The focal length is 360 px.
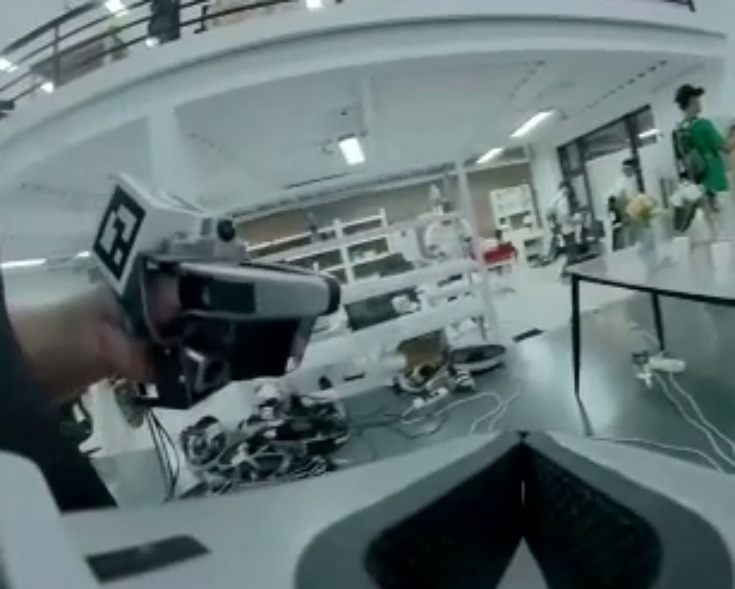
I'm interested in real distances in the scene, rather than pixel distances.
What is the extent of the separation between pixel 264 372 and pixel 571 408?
71.96 inches

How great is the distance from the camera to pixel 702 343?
5.085 ft

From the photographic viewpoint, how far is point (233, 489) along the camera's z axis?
6.032 feet

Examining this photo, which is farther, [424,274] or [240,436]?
[424,274]

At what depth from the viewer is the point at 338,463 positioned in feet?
6.762

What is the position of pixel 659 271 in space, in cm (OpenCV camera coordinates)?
(104.9, -6.4, 102.5)

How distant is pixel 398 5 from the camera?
226.2 cm

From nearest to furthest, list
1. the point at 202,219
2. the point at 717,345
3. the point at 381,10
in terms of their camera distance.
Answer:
the point at 202,219, the point at 717,345, the point at 381,10

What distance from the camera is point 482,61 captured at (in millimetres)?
2520

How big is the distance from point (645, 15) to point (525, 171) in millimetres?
3461

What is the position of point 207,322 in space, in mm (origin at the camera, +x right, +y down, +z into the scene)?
(-122, 21, 290)

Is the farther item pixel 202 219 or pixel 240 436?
pixel 240 436

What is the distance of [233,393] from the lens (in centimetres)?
280.5

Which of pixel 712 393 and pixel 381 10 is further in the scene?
pixel 381 10

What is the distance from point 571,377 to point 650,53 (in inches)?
125.57

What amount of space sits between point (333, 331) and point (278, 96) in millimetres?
2164

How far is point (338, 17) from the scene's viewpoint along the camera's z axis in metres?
2.305

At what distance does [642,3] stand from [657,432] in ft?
13.179

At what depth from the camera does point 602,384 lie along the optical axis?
5.647ft

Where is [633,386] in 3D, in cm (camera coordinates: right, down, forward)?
(135.6, 54.8, 155.0)

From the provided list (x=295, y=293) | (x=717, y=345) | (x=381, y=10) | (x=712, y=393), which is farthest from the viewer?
(x=381, y=10)

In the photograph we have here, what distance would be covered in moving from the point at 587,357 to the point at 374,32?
2835mm

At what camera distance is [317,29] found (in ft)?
7.672
